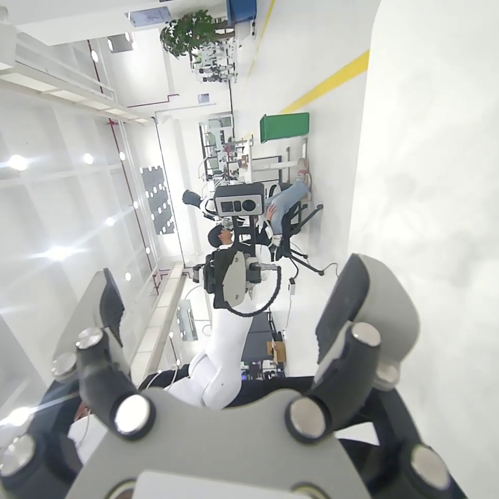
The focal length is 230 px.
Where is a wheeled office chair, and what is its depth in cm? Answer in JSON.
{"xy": [288, 225], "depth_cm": 243.5}
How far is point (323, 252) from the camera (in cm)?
229.3
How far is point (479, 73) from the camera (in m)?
0.21
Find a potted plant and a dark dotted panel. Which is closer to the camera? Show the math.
Potted plant: pixel (186, 29), depth ≈ 406.7 cm
Dark dotted panel: pixel (156, 199), depth ≈ 712.1 cm
Comparison: 406.7 < 712.1
Closer to the camera: potted plant
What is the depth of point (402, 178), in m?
0.32
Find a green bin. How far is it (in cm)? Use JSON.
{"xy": [285, 128], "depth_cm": 232.5}
